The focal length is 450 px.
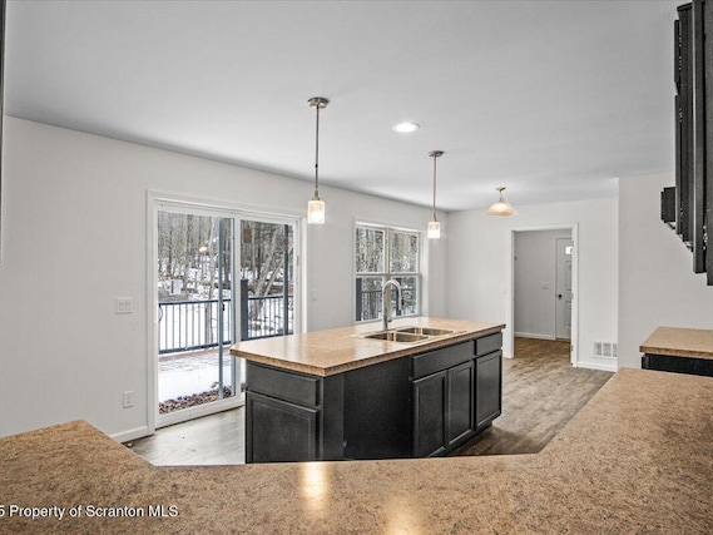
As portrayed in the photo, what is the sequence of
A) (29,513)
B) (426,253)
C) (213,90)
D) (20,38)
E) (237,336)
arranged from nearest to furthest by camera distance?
(29,513) < (20,38) < (213,90) < (237,336) < (426,253)

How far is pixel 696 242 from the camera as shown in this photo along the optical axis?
2.33 ft

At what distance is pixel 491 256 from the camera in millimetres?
7245

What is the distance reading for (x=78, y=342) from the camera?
3353mm

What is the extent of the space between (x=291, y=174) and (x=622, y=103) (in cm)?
310

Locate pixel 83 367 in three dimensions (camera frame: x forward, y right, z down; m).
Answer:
(3.37, -2.03, 0.75)

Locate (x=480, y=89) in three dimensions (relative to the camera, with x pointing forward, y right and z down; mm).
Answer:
(2569, 706, -1012)

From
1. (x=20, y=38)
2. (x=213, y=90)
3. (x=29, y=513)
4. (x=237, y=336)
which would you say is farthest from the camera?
(x=237, y=336)

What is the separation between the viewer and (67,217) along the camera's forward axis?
3.28 metres

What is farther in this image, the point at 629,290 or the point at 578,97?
the point at 629,290

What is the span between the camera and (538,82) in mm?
2461

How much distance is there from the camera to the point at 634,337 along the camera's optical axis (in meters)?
4.88

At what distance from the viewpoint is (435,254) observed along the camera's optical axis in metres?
7.47

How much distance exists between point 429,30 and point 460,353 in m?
2.25

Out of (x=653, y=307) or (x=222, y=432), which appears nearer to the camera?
(x=222, y=432)

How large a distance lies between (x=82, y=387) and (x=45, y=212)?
1.30 m

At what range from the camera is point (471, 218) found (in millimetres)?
7457

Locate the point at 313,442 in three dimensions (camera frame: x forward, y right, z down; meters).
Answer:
(2.31, -0.22, 0.90)

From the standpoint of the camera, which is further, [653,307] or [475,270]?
[475,270]

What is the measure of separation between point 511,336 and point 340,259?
123 inches

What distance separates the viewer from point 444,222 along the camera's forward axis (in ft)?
25.2

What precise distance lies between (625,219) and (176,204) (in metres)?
4.62

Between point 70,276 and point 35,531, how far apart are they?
3.09 m
